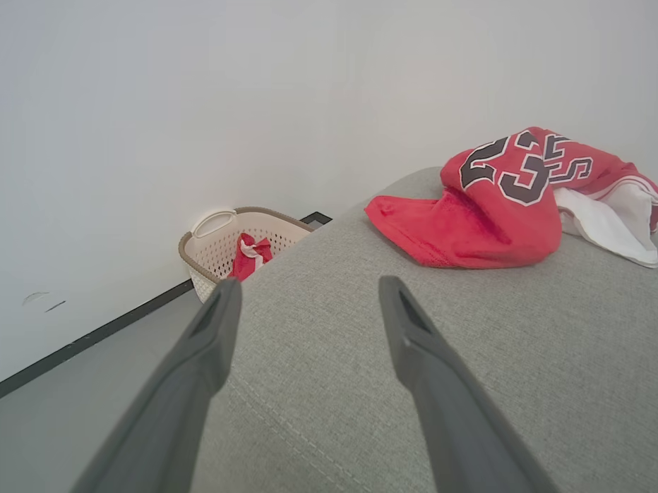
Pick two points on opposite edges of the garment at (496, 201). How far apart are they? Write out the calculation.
Physical size ≈ 29.3 cm
Edges: (376, 226), (639, 173)
Size in the image = √((639 - 376)² + (226 - 173)²) = 268 px
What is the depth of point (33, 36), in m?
0.418
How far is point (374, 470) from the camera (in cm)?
19.9
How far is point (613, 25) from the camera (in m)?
0.503
